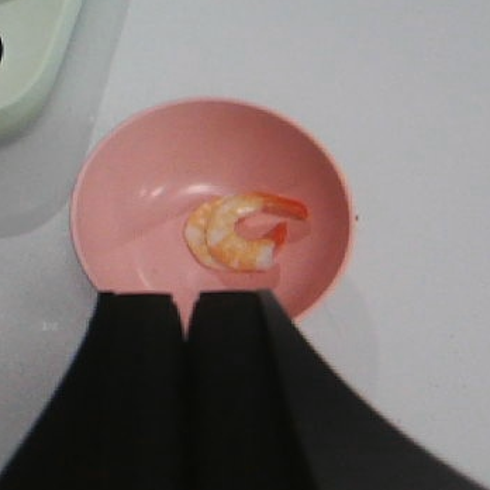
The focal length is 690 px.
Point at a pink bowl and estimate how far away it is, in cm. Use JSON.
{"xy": [185, 152], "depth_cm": 37.7}
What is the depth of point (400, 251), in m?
0.382
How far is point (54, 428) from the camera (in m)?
0.079
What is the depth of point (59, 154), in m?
0.417
